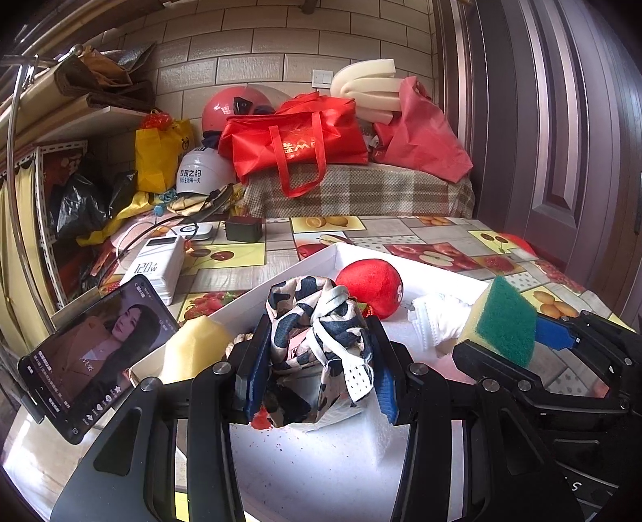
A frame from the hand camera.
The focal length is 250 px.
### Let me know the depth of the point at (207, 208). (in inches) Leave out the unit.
25.7

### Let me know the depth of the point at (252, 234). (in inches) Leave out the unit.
17.5

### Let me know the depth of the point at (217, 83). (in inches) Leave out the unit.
29.3

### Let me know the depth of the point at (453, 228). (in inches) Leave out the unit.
21.7

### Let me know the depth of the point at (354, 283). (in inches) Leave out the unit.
8.7

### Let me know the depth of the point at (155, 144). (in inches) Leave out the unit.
22.6

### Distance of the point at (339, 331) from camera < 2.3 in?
nope

